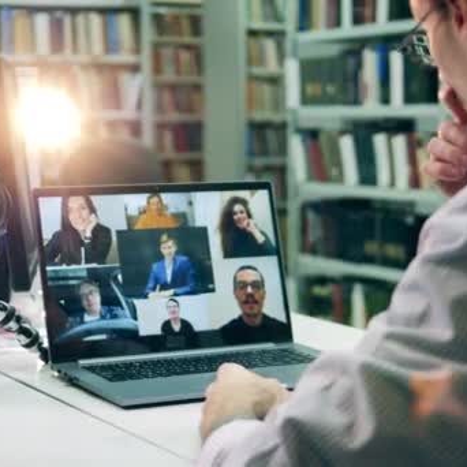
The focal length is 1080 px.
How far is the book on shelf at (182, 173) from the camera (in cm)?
655.1
